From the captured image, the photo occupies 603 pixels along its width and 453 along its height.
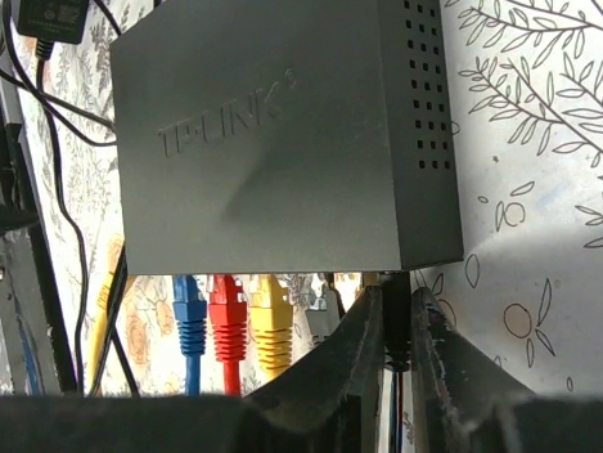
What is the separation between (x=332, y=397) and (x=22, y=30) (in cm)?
33.1

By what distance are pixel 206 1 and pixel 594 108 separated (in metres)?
0.129

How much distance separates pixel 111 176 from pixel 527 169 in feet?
0.850

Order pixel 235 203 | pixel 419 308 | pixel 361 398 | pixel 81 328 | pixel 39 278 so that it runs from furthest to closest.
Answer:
pixel 39 278, pixel 81 328, pixel 235 203, pixel 419 308, pixel 361 398

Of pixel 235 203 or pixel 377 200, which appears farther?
pixel 235 203

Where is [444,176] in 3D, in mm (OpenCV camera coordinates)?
(37, -13, 140)

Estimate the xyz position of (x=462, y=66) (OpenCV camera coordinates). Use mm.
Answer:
(42, -42, 140)

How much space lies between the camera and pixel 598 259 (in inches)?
4.49

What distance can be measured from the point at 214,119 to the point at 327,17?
59 mm

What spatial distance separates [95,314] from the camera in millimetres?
364

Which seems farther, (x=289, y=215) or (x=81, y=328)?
(x=81, y=328)

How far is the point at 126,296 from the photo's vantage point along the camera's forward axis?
1.079ft

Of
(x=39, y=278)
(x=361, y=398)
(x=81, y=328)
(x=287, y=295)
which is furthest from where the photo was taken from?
(x=39, y=278)

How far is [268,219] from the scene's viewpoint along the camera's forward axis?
0.551 feet

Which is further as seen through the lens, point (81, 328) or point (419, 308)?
point (81, 328)

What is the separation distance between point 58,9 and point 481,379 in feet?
1.099

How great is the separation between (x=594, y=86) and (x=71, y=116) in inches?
13.30

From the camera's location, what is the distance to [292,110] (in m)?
0.156

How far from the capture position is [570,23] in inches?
4.57

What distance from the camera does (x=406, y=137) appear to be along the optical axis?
0.433ft

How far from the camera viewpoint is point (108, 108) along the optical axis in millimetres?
330

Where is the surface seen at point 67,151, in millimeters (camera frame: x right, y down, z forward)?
(-147, -48, 388)

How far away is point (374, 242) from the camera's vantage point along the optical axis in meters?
0.134
